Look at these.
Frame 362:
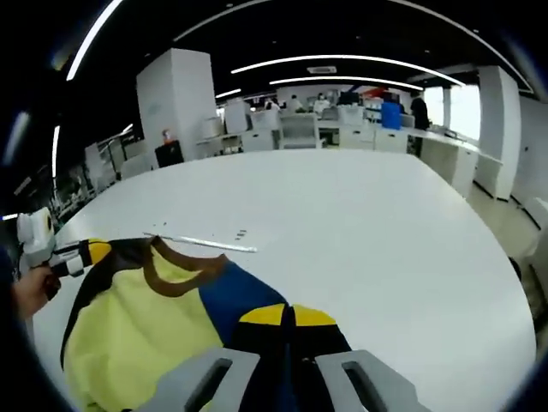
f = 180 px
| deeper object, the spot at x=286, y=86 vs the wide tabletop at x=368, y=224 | the spot at x=286, y=86 |
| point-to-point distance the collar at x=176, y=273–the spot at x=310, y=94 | 6880 millimetres |
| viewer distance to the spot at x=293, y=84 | 5161 millimetres |
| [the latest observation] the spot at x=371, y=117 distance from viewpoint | 4391 millimetres |
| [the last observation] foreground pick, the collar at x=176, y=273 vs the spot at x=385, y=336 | the spot at x=385, y=336 |
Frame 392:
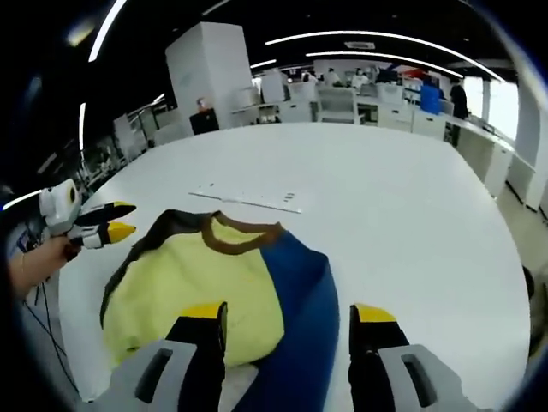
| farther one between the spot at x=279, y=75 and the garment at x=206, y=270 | the spot at x=279, y=75 |
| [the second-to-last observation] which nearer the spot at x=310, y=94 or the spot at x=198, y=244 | the spot at x=198, y=244 |
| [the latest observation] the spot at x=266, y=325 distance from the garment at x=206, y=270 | 114 millimetres |
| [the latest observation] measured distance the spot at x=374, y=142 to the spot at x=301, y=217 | 392 millimetres |
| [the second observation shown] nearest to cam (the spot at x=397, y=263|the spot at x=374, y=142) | the spot at x=397, y=263 |
